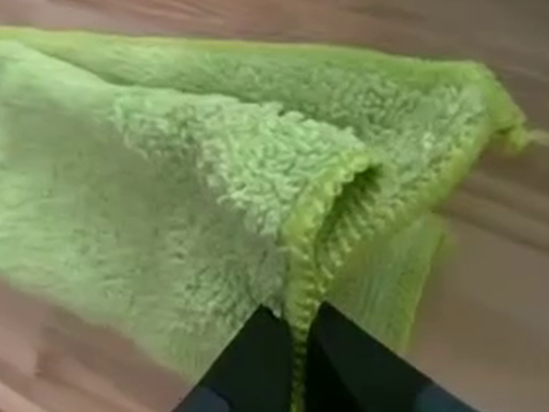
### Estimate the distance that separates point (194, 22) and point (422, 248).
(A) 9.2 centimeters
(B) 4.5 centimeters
(A)

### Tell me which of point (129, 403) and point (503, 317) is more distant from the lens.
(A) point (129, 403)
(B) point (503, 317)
(A)

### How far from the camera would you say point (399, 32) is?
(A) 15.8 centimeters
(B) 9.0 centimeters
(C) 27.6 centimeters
(A)

